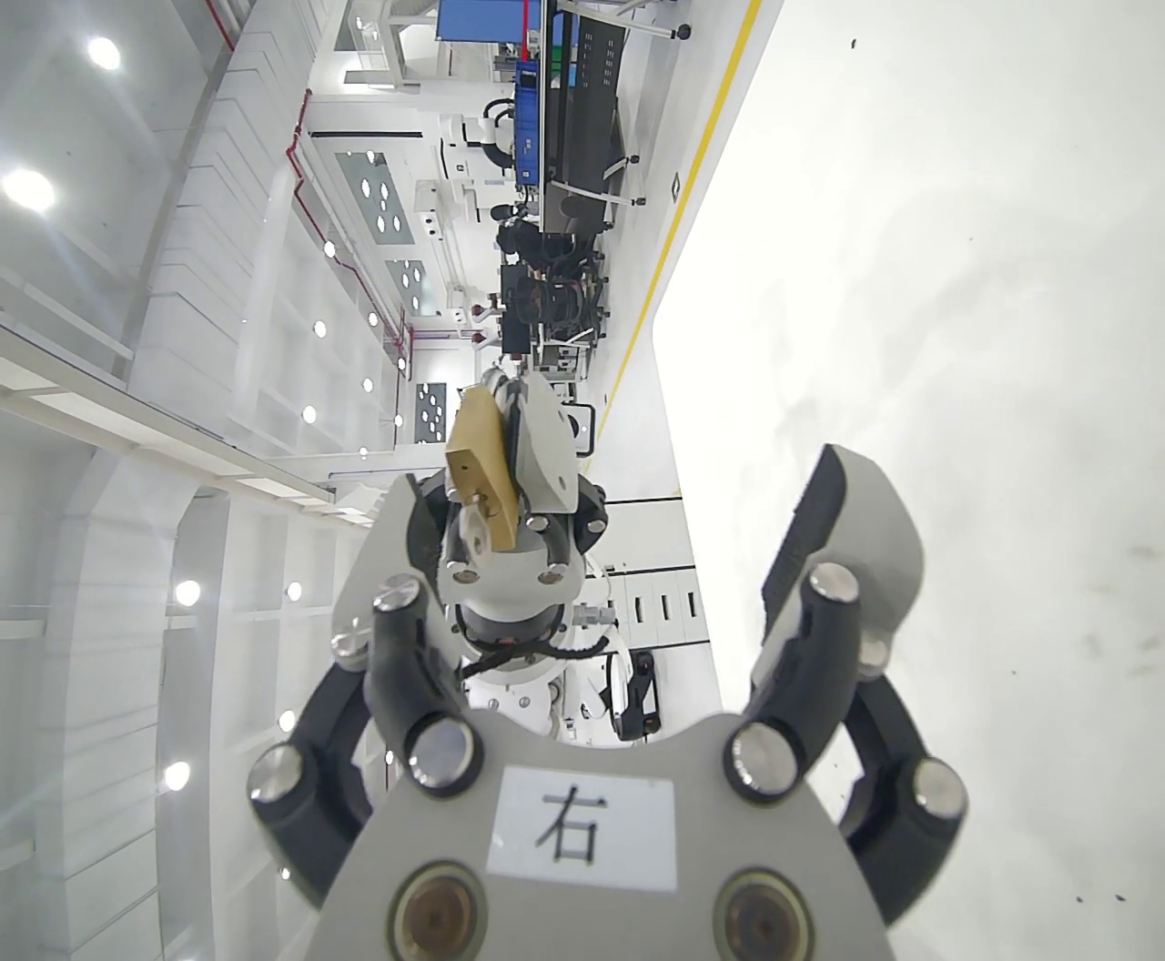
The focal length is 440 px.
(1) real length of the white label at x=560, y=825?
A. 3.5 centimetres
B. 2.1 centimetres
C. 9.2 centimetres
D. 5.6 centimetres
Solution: B
